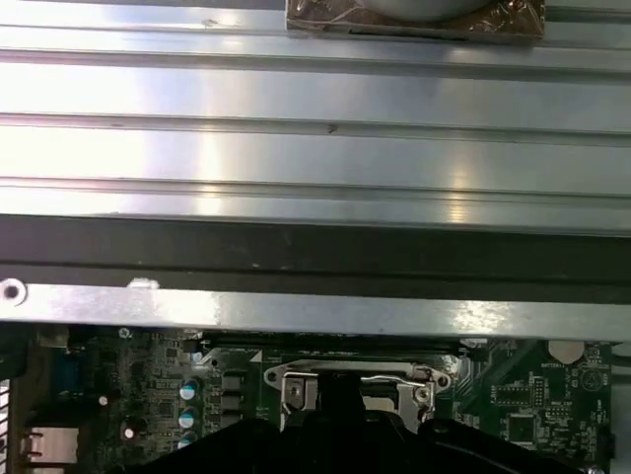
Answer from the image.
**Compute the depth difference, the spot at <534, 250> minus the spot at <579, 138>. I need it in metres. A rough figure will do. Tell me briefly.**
Estimated -0.18 m.

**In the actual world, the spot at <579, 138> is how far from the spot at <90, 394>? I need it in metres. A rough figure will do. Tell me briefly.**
About 0.33 m.

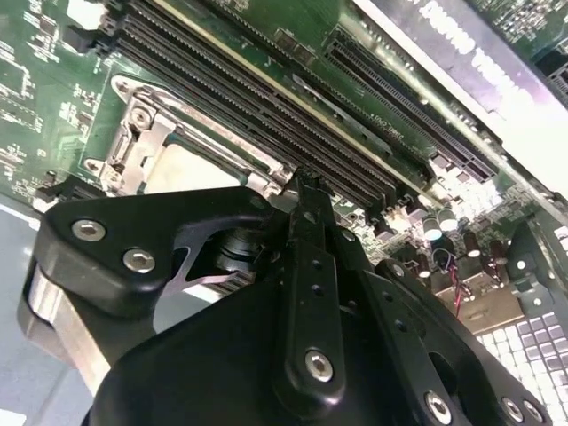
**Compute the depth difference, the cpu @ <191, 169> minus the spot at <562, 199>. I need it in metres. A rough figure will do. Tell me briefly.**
Estimated 0.09 m.

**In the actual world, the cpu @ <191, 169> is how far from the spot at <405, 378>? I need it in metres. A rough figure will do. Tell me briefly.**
About 0.13 m.

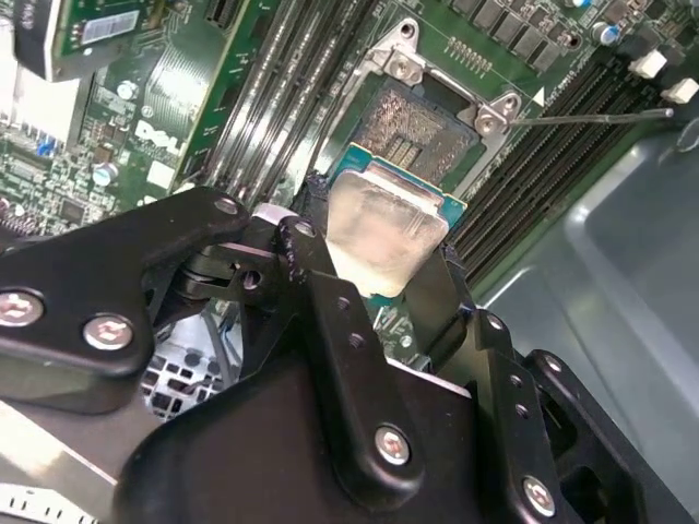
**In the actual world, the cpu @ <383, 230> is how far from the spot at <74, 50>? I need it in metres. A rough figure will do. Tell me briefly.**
About 0.11 m.

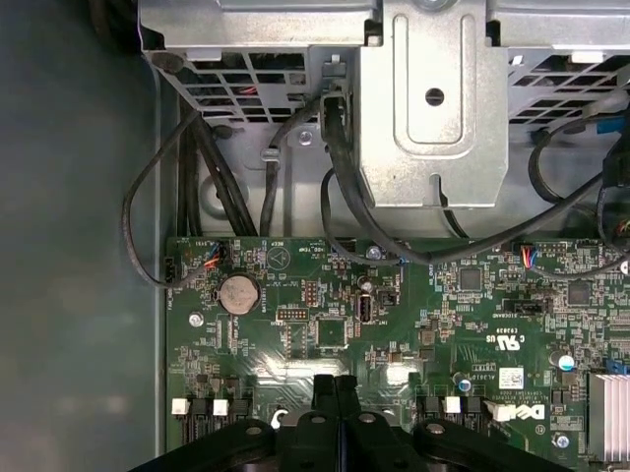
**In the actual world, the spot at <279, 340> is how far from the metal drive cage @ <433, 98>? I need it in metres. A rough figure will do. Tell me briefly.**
About 0.14 m.

